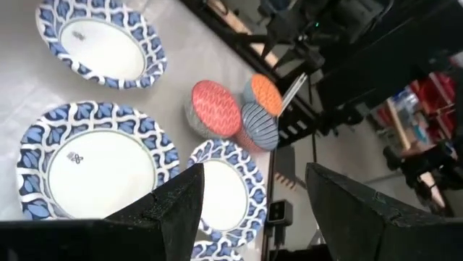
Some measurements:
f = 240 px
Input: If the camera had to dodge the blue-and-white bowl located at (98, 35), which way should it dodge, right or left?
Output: right
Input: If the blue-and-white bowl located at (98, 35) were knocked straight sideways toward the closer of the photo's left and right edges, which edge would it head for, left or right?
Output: left
